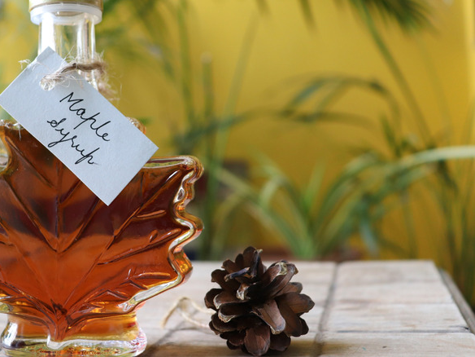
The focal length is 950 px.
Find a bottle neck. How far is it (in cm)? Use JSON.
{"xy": [68, 31], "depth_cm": 44.8}
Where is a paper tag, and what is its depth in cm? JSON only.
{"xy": [78, 126], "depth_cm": 42.5}
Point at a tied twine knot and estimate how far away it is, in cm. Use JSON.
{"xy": [80, 68], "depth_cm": 42.8}
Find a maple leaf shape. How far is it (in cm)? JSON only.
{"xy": [63, 234], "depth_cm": 43.8}
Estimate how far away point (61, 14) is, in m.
0.442
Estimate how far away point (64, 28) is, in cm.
44.7
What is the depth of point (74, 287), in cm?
44.2
